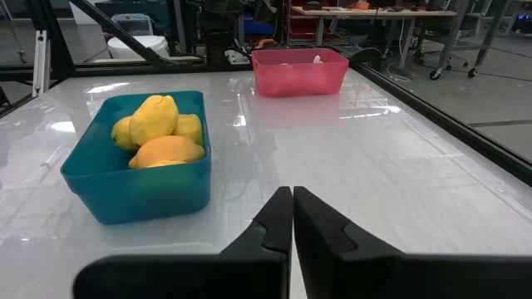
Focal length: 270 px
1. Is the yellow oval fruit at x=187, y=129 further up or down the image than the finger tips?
up
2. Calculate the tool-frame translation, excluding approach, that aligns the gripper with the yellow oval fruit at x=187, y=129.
11 cm left / 4 cm down
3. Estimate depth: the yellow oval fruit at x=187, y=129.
~34 cm
